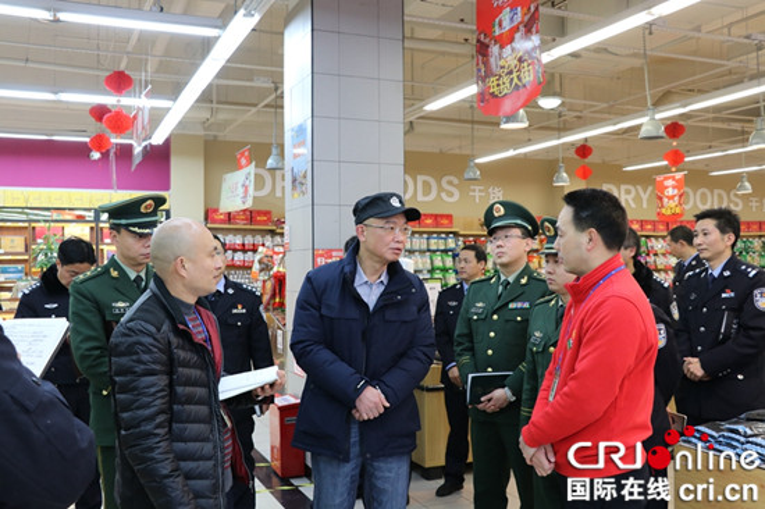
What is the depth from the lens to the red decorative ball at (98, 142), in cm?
894.5
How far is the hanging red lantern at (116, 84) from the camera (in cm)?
691.8
